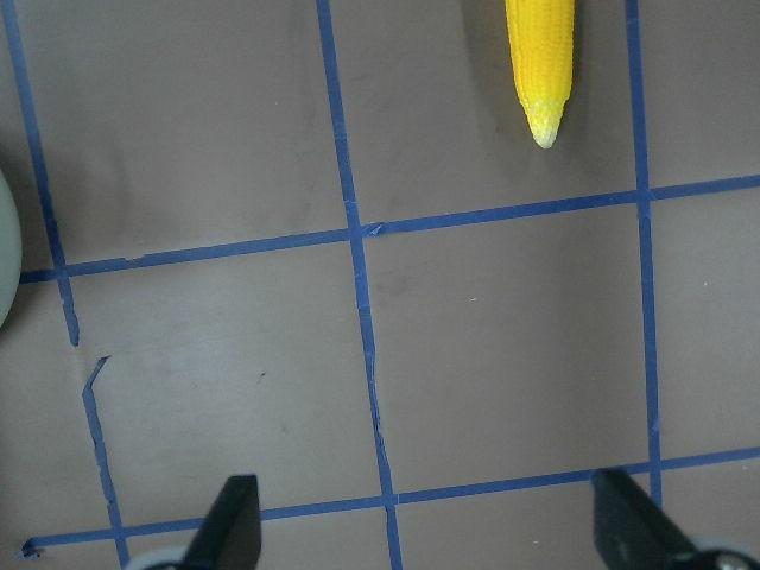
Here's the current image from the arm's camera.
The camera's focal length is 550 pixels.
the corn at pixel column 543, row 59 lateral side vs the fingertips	right
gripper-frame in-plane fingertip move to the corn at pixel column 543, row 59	right by 0.099 m, up by 0.193 m
